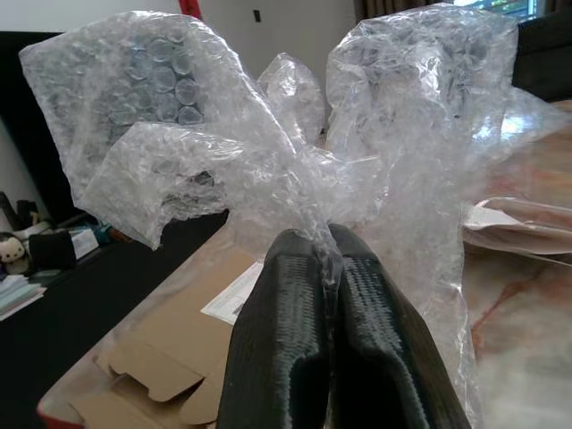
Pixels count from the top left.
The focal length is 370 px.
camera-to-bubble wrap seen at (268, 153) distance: 4.0 inches
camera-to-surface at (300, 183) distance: 3.8 inches
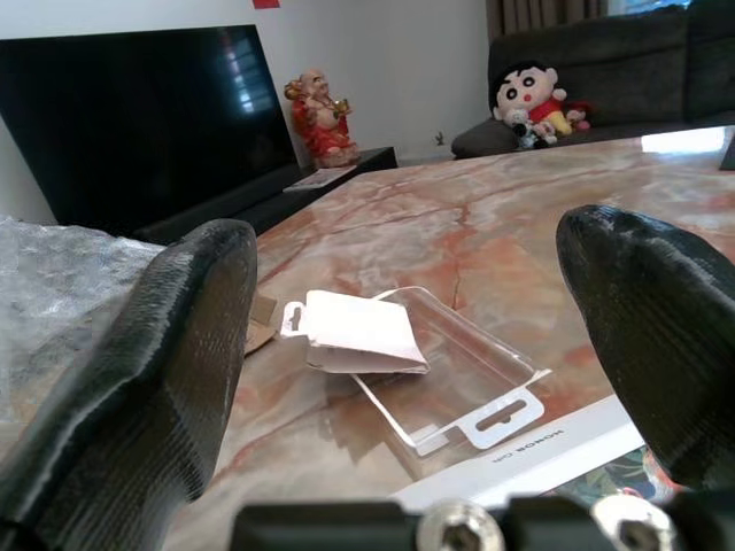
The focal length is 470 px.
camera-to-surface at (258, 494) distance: 10.3 inches
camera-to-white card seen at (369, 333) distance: 12.6 inches
